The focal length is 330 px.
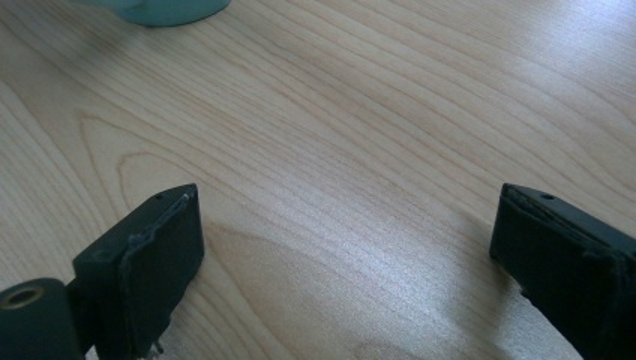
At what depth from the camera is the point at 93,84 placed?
0.435ft

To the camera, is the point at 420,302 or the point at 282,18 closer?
the point at 420,302

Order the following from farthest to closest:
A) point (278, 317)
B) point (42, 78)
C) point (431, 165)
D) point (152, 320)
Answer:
point (42, 78)
point (431, 165)
point (278, 317)
point (152, 320)

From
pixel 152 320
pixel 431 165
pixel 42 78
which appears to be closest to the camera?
pixel 152 320

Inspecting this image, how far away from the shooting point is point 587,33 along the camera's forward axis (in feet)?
0.472

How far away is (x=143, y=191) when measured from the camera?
110 mm

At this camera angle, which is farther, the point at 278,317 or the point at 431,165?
the point at 431,165

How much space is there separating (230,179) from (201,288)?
0.037 m

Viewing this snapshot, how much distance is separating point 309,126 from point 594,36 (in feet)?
0.439

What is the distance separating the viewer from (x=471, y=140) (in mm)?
118

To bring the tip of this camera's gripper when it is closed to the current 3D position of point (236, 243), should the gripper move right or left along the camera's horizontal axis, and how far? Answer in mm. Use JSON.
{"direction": "left", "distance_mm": 34}

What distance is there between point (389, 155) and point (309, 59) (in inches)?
2.20

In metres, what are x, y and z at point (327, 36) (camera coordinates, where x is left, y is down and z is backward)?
(-0.005, -0.063, -0.144)

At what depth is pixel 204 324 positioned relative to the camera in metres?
0.091

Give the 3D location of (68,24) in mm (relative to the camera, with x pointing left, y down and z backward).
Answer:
(115, -72, -150)

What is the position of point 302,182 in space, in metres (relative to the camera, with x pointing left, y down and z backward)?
(0.005, 0.001, -0.111)

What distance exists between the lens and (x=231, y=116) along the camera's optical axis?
0.409 ft

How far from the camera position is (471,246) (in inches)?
3.95

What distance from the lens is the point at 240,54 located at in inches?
5.50

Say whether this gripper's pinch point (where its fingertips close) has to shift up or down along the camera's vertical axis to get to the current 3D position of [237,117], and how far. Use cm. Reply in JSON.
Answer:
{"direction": "up", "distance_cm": 3.0}

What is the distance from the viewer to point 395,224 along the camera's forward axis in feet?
0.341

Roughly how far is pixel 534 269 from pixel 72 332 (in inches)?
3.47

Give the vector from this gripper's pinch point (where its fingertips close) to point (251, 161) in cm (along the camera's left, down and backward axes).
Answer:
(3.2, -1.3, -0.3)

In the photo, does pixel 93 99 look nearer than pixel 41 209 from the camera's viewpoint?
No

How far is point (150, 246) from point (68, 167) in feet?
0.267

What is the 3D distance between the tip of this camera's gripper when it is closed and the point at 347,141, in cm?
2.1

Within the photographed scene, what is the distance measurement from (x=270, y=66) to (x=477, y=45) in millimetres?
90
